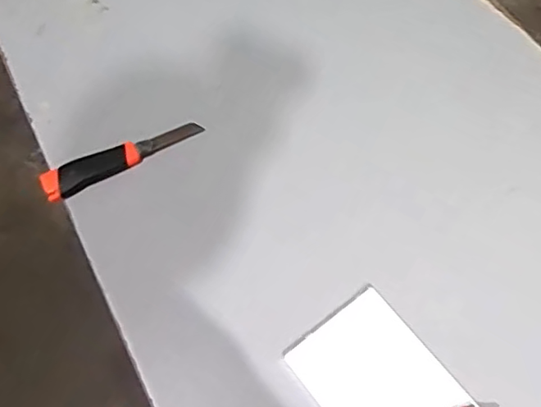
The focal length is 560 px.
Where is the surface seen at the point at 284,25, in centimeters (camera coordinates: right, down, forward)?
(1.9, -25.2, 80.2)

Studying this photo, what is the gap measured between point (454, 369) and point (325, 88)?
15.47 inches

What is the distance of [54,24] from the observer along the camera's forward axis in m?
0.855

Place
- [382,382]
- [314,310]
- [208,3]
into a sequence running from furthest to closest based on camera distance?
[208,3], [314,310], [382,382]

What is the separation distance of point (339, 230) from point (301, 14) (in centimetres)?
31.8

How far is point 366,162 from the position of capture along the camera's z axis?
745 millimetres

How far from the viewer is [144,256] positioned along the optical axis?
0.696 m

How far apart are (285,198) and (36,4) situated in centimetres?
49.1

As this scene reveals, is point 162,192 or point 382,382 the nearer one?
point 382,382

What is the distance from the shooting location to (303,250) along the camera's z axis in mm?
730

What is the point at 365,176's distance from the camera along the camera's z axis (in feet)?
2.445

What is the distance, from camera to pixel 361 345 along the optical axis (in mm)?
629

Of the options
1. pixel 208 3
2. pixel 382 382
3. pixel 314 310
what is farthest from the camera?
pixel 208 3

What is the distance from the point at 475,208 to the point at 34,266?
1367mm

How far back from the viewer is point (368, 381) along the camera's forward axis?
610mm

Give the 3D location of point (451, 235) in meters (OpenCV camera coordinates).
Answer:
(0.235, 0.042, 0.735)

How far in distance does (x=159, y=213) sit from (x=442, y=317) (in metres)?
0.382

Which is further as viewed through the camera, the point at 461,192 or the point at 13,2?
the point at 13,2

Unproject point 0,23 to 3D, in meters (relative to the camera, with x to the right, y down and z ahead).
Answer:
(-0.400, -0.267, 0.837)

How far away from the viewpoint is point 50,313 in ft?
5.572

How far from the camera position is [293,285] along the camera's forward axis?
717 millimetres

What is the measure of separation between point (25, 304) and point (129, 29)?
1133mm

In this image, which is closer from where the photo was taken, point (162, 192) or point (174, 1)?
point (162, 192)
